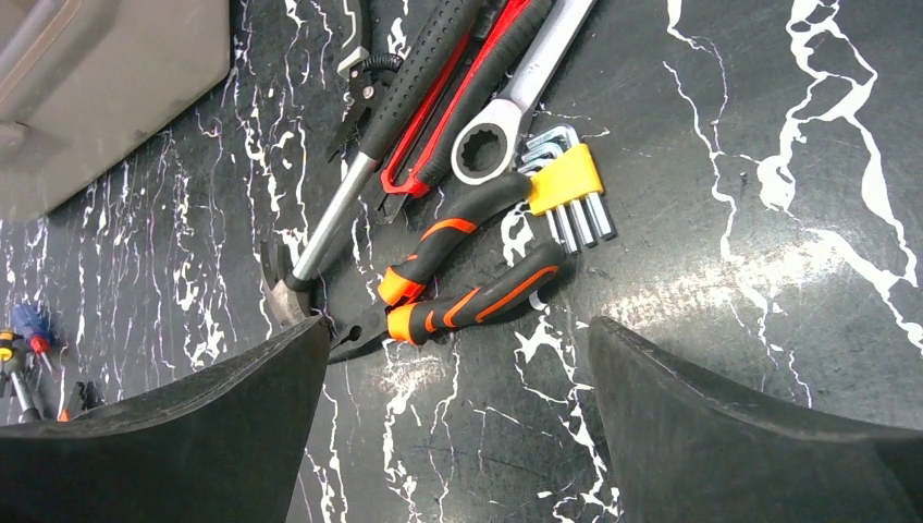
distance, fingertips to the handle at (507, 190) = 3 in
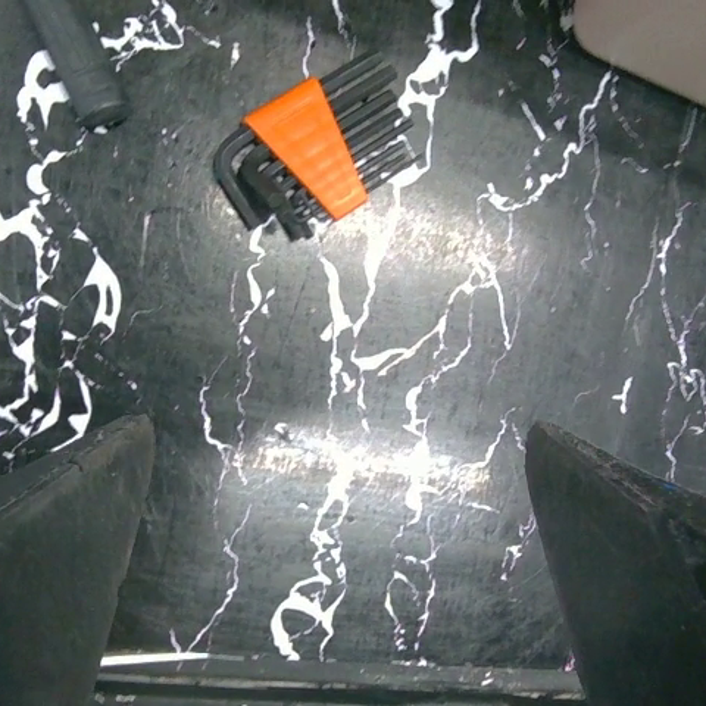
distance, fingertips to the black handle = 6 in
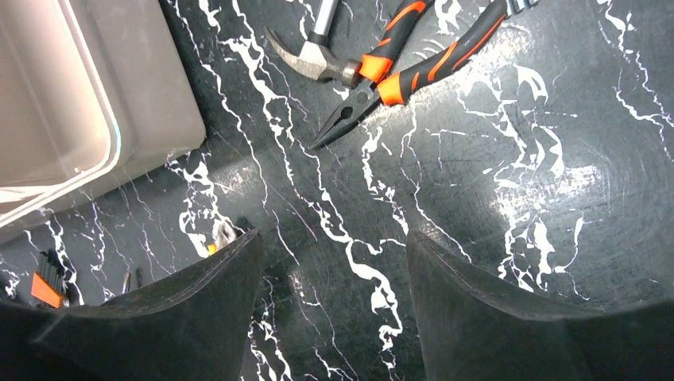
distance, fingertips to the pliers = 5 in
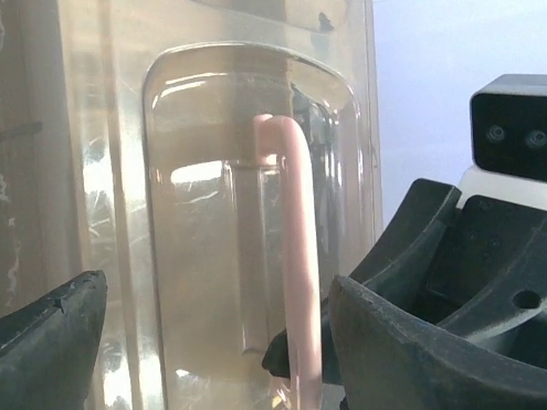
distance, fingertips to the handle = 2 in
